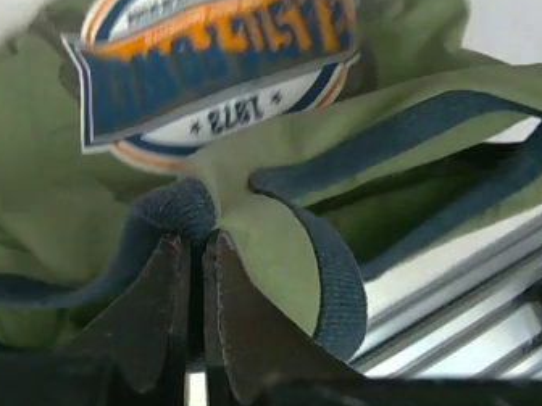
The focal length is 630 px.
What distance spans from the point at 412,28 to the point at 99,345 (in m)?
0.346

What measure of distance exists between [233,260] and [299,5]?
0.261 meters

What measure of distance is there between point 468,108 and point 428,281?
19.7 cm

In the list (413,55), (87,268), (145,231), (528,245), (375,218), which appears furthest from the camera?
(528,245)

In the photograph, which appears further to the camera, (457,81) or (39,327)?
(39,327)

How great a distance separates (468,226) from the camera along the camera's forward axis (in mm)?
284

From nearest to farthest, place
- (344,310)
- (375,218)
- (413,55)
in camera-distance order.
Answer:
(344,310)
(375,218)
(413,55)

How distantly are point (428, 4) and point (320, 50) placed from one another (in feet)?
0.277

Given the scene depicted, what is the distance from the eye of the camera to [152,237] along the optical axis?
0.471 ft

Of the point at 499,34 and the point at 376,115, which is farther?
the point at 499,34

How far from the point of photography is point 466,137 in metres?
0.267

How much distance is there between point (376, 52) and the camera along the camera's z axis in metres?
0.379

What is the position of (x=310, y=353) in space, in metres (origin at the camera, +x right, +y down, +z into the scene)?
(0.005, 0.019, 0.083)

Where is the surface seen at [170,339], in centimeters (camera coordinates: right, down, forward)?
(-1.4, 1.8, 8.5)

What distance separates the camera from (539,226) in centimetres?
47.7

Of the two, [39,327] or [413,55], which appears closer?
[39,327]

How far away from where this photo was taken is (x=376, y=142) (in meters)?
0.250

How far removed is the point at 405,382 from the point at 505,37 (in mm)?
492

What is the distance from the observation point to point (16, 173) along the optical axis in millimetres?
309

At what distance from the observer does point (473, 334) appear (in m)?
0.444

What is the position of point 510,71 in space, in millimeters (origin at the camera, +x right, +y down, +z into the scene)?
(98, -55, 270)

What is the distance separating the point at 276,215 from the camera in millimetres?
172

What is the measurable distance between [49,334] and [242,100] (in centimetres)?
16.1
